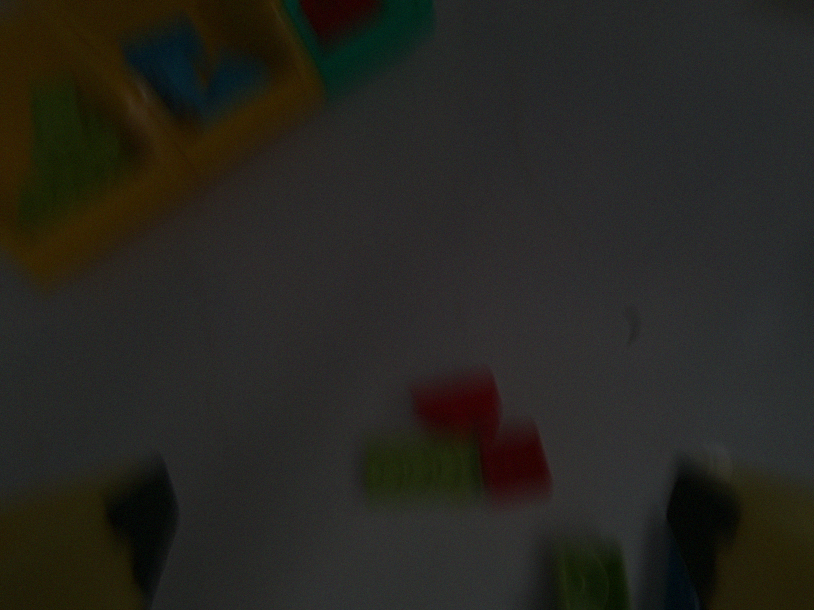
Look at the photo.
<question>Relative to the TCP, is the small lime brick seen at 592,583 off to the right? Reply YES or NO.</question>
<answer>YES</answer>
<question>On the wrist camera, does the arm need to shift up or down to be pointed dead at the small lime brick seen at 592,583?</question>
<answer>down</answer>
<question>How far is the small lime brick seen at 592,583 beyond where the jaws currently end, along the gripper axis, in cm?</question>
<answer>approx. 9.3 centimetres</answer>
